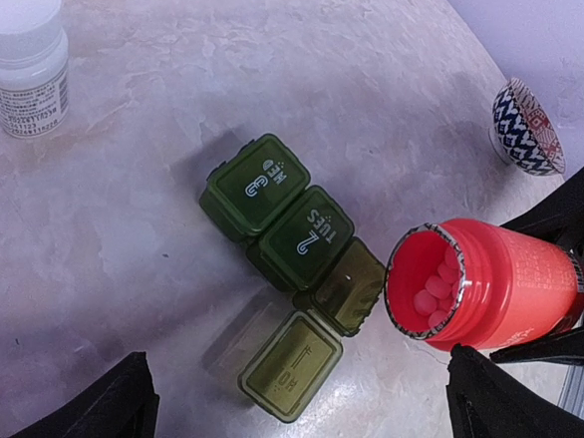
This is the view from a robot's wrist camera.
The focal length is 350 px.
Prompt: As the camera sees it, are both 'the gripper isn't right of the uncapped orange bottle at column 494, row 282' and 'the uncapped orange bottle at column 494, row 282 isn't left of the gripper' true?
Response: yes

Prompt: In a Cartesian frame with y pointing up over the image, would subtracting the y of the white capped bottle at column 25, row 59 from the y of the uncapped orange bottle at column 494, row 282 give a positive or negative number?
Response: negative

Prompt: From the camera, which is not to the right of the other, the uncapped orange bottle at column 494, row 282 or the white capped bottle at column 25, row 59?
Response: the white capped bottle

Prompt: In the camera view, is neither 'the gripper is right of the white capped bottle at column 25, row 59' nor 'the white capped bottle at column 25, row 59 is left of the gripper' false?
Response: yes

